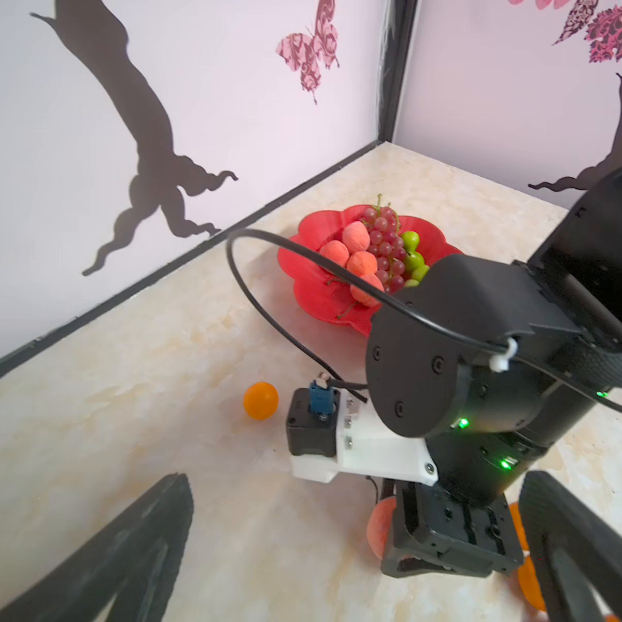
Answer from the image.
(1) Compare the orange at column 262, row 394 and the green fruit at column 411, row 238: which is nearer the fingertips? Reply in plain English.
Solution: Given the orange at column 262, row 394 and the green fruit at column 411, row 238, the closer one to the gripper is the orange.
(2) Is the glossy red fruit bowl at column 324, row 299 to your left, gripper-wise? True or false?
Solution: True
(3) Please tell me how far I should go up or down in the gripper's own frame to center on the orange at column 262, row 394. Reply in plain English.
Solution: The up/down offset of the orange at column 262, row 394 from the tool axis, in gripper coordinates, is 140 mm down.
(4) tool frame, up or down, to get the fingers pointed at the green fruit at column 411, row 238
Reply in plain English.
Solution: In the gripper's own frame, pointing straight at the green fruit at column 411, row 238 requires the gripper to move down.
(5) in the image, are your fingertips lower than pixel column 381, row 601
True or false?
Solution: False.
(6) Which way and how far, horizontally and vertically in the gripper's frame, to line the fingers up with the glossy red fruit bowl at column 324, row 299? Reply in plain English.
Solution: To line the gripper up with the glossy red fruit bowl at column 324, row 299 in its own frame, it should move 31 mm left and 121 mm down.
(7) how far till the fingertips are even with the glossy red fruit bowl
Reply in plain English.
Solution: The forward distance from the fingertips along the gripper's pointing direction to the glossy red fruit bowl is 343 mm.
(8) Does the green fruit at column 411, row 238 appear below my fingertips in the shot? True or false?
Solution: False.
